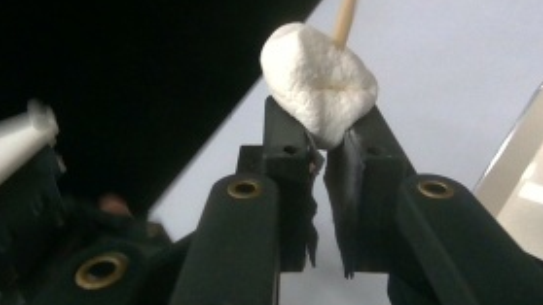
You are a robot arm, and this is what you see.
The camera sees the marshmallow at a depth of 0.09 m.
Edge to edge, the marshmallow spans 0.03 m.
